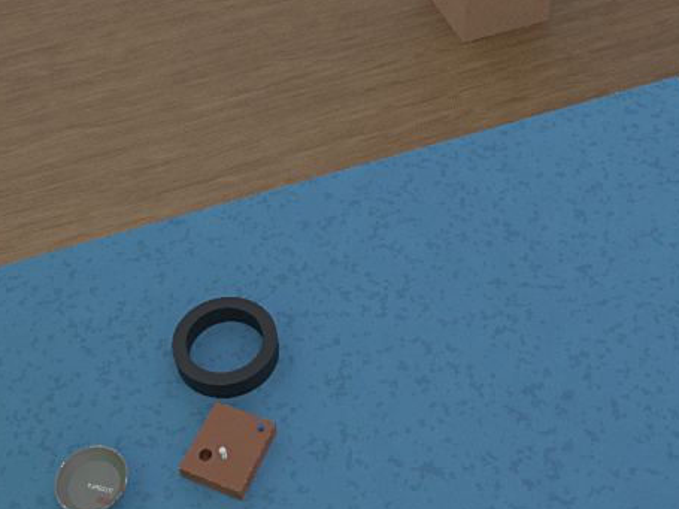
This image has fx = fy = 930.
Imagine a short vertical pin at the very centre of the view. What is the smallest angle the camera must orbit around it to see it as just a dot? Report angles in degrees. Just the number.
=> 40
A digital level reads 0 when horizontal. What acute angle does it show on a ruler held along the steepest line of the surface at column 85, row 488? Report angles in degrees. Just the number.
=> 0
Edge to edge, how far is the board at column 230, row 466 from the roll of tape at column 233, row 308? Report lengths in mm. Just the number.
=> 12
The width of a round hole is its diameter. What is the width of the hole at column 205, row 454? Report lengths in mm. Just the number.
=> 12
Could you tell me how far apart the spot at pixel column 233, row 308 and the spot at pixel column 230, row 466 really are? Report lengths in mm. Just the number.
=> 168
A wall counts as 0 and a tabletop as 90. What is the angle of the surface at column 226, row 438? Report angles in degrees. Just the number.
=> 90
